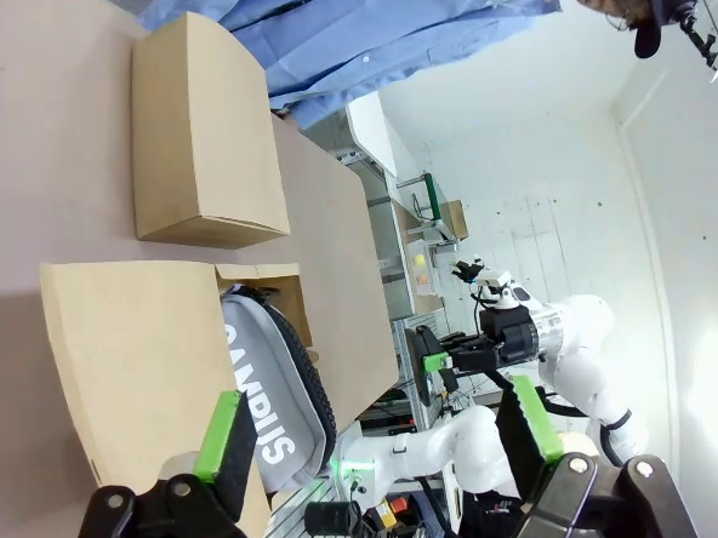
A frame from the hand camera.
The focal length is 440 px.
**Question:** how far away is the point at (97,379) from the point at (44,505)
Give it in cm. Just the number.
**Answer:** 14.8

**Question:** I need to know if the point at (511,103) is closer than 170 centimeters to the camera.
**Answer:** no

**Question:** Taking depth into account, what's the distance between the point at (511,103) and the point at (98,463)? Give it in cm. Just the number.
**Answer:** 429.7

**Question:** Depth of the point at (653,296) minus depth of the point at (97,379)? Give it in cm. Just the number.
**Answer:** 366.6

